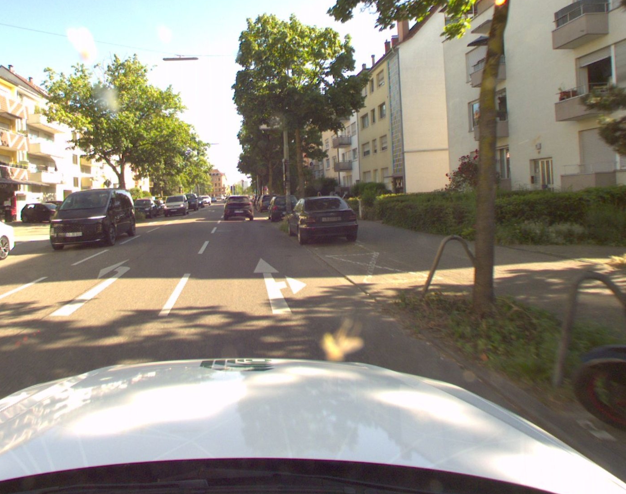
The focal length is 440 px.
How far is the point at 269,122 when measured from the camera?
22263mm

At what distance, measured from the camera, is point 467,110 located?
87.4 ft

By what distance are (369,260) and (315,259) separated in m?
1.23

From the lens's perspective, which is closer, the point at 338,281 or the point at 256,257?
the point at 338,281

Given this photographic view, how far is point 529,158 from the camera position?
22020 millimetres

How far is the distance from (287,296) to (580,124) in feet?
56.0

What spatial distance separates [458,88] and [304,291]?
954 inches

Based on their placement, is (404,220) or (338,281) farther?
(404,220)

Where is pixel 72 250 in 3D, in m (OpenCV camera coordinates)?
(-7.42, 0.17, 12.48)

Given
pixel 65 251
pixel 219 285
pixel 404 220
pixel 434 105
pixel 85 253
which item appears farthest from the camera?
pixel 434 105

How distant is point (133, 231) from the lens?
55.4 feet

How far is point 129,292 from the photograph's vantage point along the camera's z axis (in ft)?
21.7

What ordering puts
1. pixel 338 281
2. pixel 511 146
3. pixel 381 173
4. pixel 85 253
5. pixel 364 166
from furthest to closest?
pixel 364 166, pixel 381 173, pixel 511 146, pixel 85 253, pixel 338 281

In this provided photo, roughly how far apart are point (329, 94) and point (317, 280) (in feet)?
33.0

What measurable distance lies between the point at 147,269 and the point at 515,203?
937 centimetres

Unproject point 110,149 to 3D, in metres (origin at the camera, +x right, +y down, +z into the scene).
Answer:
(-13.70, -6.42, 27.08)

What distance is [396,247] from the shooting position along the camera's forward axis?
11.8 m

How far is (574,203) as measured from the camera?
12.5 metres

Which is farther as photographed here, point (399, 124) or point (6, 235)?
point (399, 124)

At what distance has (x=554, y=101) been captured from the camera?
20.0 meters

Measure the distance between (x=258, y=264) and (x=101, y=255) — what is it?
4690 millimetres

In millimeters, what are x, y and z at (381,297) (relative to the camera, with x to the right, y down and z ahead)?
(901, 685, 6615)

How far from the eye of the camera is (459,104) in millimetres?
27417
